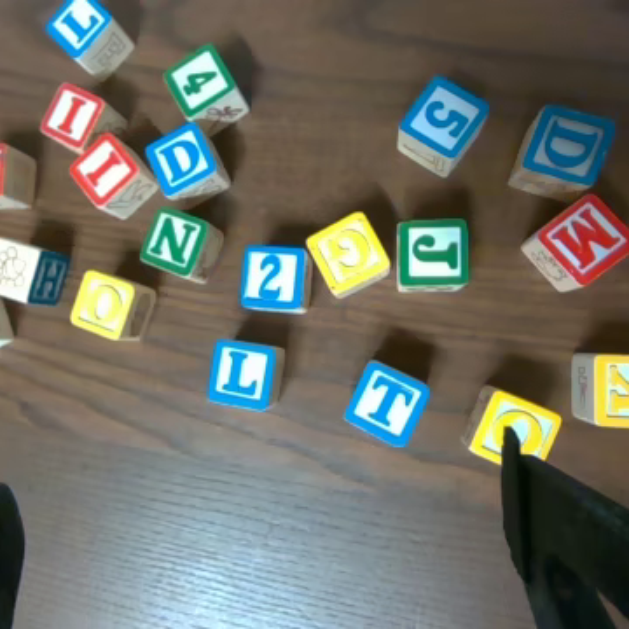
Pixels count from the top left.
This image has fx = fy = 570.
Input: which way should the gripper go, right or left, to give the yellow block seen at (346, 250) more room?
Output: Left
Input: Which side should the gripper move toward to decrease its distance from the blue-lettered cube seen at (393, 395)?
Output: Right
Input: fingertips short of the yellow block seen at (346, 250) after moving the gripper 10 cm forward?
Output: Yes
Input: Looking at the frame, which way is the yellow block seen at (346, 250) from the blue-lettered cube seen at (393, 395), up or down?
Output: Up
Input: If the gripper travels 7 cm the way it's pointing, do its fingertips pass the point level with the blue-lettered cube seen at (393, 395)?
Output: No
